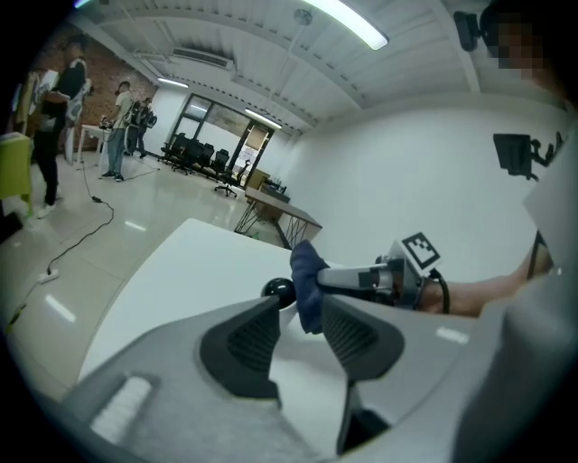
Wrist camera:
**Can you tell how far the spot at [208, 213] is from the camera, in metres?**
That's 2.160 metres.

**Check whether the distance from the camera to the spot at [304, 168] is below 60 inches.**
no

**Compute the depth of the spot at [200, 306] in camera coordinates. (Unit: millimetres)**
Maybe 192 millimetres.

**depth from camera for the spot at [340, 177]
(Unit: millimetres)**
1758 millimetres, roughly.

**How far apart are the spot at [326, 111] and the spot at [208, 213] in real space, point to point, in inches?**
It's about 132.2 inches.

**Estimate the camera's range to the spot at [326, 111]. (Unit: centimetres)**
Somewhere near 252.6 centimetres.

